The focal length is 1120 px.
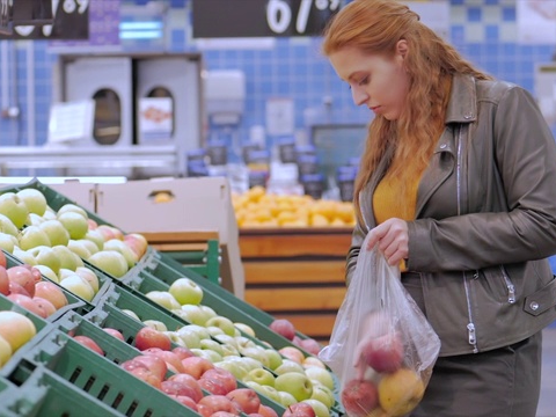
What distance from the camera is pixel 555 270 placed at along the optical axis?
27.1 feet

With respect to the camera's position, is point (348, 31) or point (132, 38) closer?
point (348, 31)

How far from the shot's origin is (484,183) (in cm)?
224

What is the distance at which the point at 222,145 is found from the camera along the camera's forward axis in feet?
32.5

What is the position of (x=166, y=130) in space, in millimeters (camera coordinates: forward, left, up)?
(9608, 962, 673)

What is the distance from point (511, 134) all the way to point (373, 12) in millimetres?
372

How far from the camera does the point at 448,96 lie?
90.0 inches

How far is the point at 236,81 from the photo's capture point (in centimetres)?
1182

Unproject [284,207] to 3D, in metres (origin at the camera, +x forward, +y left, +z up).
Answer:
(6.30, -0.04, 0.00)

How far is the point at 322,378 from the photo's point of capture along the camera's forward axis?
10.3 ft

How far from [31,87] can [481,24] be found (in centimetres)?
499

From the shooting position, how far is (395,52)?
2265mm

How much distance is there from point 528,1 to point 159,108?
11.4 feet

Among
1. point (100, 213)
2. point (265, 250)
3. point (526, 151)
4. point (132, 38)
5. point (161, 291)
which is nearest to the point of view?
point (526, 151)

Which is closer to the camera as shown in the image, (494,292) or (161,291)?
(494,292)

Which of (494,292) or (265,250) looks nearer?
(494,292)

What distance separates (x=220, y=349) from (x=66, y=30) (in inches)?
157

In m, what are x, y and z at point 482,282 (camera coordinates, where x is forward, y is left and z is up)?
(2.22, -0.41, -0.15)

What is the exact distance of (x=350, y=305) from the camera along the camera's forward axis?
2381 mm

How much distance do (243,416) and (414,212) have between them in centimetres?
55

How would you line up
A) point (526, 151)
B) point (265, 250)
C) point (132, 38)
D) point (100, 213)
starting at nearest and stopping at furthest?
point (526, 151), point (100, 213), point (265, 250), point (132, 38)

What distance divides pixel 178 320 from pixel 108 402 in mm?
968

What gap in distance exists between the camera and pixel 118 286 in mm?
2918
